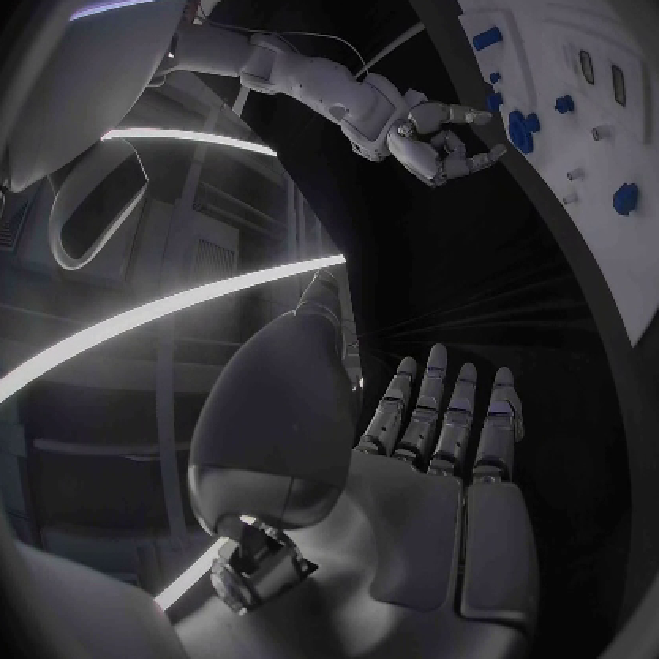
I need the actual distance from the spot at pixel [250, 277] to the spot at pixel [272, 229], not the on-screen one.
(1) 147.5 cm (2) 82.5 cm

(1) 147.5 cm

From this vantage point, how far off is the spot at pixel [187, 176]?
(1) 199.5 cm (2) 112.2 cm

(1) 199.5 cm

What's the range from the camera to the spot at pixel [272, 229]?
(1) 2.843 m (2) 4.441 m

(1) 2.843 m

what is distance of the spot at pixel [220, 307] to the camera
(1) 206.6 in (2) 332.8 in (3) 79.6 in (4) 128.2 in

(3) 79.6 in

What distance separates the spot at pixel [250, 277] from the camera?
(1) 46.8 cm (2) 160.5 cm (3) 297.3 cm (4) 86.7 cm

(2) 160.5 cm

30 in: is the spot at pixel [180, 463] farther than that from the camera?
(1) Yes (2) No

(1) Yes

